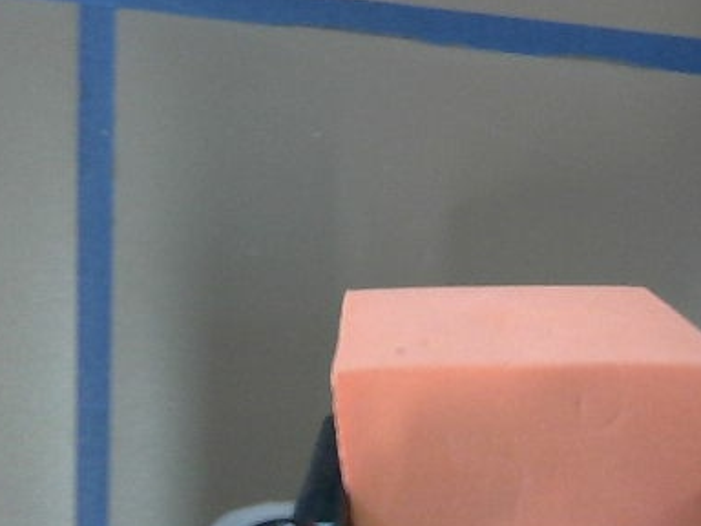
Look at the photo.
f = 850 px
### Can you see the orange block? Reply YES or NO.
YES

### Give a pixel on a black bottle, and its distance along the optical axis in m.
The camera can't see the black bottle from here.

